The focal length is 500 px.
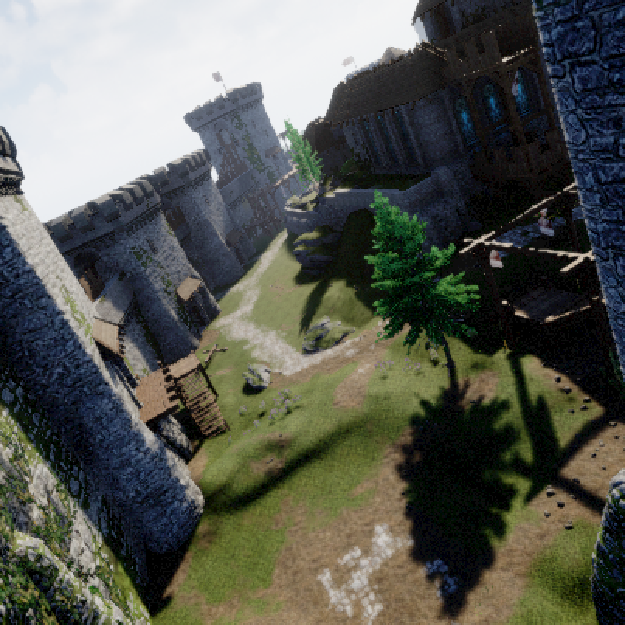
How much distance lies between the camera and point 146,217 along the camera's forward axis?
5051cm

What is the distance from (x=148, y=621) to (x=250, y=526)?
608cm

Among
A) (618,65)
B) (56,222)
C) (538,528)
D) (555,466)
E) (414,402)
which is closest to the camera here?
(618,65)

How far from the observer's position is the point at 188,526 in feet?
85.1

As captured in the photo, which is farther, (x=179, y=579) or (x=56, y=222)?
(x=56, y=222)

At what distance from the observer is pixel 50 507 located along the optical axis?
1759 centimetres

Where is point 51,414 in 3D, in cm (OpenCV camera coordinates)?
(-1242, 481, 2322)

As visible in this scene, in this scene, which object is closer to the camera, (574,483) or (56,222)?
(574,483)

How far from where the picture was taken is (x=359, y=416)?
2906cm

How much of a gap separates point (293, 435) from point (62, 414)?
12.6 m

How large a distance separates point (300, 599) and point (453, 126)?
3539cm

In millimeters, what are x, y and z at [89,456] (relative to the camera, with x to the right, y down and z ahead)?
(-11089, 7067, 24370)

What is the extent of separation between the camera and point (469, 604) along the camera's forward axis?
694 inches

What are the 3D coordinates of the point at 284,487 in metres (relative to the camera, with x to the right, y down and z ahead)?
(-1.57, 9.30, 27.07)

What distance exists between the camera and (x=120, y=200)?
4572cm

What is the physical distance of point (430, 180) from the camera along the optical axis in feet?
132

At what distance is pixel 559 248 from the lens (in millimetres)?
33744

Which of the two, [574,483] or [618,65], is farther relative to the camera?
[574,483]

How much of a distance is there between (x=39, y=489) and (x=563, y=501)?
19532 millimetres

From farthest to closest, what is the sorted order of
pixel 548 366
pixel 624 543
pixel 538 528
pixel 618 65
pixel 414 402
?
pixel 414 402
pixel 548 366
pixel 538 528
pixel 624 543
pixel 618 65

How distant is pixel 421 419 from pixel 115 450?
611 inches

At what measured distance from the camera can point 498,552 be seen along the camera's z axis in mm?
18883

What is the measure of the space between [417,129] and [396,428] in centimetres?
2635
